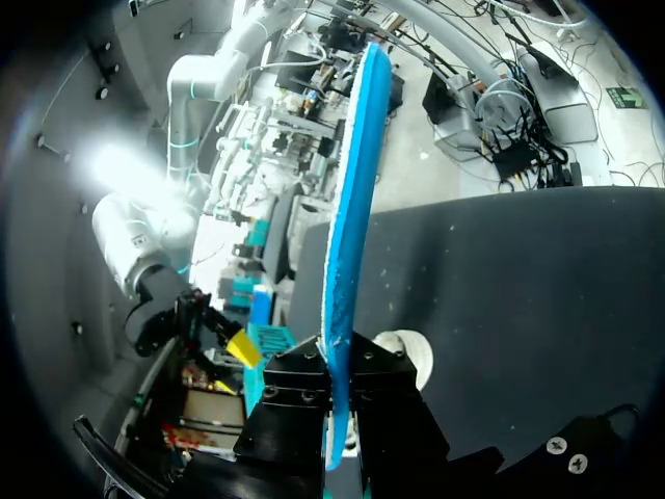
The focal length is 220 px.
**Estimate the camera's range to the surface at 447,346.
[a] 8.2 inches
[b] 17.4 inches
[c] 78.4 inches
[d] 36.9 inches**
a

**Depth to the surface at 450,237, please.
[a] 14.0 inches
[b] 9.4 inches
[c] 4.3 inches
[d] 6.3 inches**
b

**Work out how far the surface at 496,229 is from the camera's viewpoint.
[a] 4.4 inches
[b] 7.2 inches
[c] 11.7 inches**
b

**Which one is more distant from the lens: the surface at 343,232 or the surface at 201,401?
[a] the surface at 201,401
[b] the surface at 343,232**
a

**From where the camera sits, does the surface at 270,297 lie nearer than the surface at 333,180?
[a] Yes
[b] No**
a

